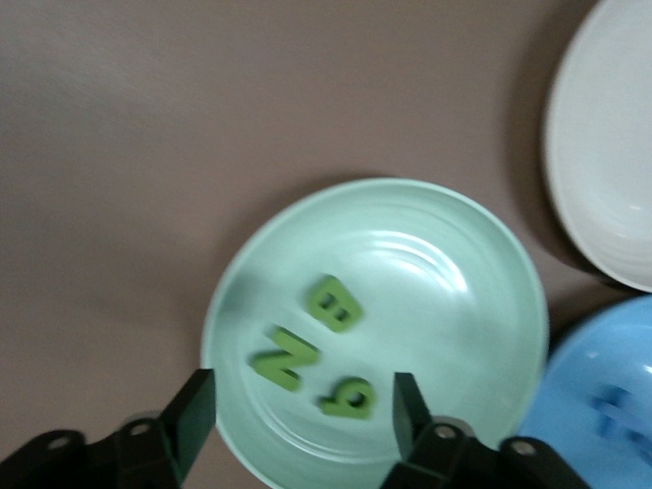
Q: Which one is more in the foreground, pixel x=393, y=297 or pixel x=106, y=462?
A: pixel x=106, y=462
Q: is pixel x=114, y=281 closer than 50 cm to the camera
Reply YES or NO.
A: YES
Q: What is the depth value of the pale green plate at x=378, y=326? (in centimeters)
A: 24.0
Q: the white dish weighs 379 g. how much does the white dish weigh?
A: 379 g
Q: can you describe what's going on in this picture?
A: a black two-fingered gripper is reaching in from the bottom edge over a pale green plate holding three green letter-shaped pieces. a white dish and a blue dish are partly visible on the right, with something blue in the blue one. everything sits on a plain greyish-brown surface.
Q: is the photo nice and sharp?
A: no, it's a bit blurry and rather dim.
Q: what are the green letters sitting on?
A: the pale green plate
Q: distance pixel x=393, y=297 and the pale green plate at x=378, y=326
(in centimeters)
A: 2.0
